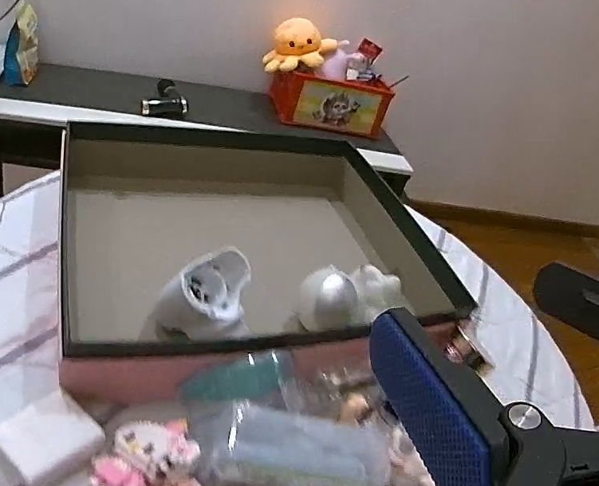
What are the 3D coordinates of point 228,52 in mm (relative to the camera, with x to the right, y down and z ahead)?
(-201, -575, 1405)

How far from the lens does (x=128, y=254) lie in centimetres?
35.0

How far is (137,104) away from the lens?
1.204 meters

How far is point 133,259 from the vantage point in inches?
13.74

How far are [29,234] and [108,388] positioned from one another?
6.17 inches

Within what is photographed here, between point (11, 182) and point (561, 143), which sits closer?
point (11, 182)

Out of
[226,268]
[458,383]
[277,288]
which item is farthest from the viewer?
[277,288]

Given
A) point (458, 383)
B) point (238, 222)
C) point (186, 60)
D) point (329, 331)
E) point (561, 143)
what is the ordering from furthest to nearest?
1. point (561, 143)
2. point (186, 60)
3. point (238, 222)
4. point (329, 331)
5. point (458, 383)

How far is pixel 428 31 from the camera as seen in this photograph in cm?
152.5

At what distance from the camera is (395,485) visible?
26.0 cm

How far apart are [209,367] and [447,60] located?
1624 mm

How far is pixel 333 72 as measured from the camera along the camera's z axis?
4.362 feet

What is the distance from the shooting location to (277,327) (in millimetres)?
346

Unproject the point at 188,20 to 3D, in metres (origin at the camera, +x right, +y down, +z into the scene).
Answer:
(-0.304, -0.650, 1.307)

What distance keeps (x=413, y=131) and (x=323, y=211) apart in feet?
4.580

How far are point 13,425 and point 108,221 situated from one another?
20.1 centimetres

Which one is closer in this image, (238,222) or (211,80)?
(238,222)

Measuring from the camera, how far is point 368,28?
1.468 meters

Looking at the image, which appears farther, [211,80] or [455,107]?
[455,107]

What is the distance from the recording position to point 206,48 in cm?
137.9

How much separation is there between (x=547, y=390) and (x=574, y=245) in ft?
7.675

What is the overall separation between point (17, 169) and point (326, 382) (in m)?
1.114

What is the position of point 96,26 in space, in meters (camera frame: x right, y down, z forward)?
(-0.570, -0.630, 1.240)
